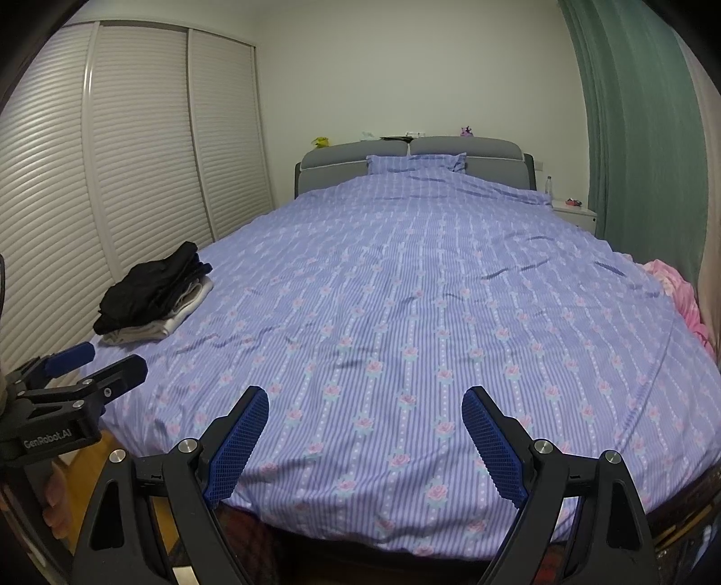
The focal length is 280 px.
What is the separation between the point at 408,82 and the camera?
1.637 meters

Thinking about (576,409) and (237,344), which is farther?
(237,344)

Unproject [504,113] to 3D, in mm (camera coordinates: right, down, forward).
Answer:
(1089, -1514, 1541)

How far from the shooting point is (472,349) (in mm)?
364

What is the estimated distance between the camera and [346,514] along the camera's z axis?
0.220 m

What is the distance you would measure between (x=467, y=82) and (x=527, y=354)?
2245mm

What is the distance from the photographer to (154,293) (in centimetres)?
49.7

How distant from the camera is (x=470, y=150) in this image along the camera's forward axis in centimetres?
160.6

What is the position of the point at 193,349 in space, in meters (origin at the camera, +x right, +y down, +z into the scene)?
(-0.309, 0.073, 0.433)

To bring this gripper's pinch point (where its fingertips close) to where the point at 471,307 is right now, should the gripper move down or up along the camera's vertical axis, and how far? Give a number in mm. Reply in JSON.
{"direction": "up", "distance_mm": 40}

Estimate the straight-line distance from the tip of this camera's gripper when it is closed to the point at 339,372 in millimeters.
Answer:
232

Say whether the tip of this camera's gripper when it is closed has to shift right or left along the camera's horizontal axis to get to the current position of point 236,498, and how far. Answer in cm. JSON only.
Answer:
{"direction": "left", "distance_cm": 14.0}

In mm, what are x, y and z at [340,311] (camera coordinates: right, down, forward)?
(-39, 4, 484)

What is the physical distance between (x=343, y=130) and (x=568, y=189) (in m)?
1.937

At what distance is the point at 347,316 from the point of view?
1.530ft

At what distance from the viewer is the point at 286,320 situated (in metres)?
0.477

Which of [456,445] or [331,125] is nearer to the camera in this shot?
[456,445]

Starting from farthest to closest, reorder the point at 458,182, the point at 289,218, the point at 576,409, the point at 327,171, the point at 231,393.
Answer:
1. the point at 327,171
2. the point at 458,182
3. the point at 289,218
4. the point at 231,393
5. the point at 576,409

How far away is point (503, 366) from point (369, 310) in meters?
0.241

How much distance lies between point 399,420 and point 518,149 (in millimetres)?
2099

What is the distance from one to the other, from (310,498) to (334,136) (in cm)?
244.7

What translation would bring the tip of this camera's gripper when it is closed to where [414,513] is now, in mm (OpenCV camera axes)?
(48, 159, 81)

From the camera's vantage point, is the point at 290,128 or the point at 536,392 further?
the point at 290,128

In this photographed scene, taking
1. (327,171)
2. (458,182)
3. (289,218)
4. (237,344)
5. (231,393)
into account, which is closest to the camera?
(231,393)

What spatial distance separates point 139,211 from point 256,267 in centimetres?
125.8

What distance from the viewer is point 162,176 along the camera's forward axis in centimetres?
129.7

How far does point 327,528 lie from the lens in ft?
0.735
